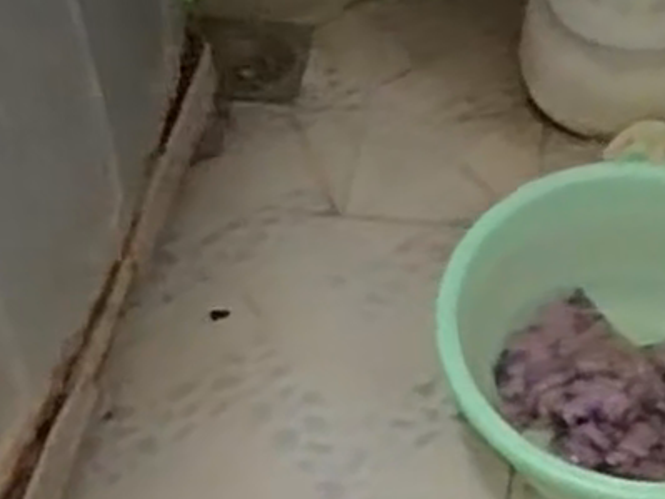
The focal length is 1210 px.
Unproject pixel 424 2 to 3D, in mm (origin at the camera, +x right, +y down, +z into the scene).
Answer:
(89, -239, 1161)

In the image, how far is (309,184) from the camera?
101.3 centimetres

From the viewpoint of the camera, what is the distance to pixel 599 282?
2.894 feet

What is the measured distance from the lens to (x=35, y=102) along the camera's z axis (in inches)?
27.02

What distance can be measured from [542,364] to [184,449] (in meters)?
0.254

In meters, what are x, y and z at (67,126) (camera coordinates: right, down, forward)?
(-0.155, -0.073, 0.731)

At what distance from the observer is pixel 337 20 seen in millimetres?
1172

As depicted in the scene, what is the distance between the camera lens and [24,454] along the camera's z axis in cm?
74.9

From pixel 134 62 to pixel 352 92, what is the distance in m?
0.290

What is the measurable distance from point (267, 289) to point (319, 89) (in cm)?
23.9

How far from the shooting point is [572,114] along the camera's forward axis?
1.023 m

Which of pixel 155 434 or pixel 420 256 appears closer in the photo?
pixel 155 434

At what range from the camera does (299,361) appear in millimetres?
896

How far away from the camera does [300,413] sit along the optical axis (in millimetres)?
866

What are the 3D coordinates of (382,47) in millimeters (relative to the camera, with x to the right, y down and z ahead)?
(48, -191, 1140)

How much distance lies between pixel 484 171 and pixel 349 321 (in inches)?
6.97

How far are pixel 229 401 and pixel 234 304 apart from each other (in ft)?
0.285

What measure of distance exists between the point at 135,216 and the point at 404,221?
21.7 centimetres

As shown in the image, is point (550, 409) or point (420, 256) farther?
point (420, 256)

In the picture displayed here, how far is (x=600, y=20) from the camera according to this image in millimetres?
930
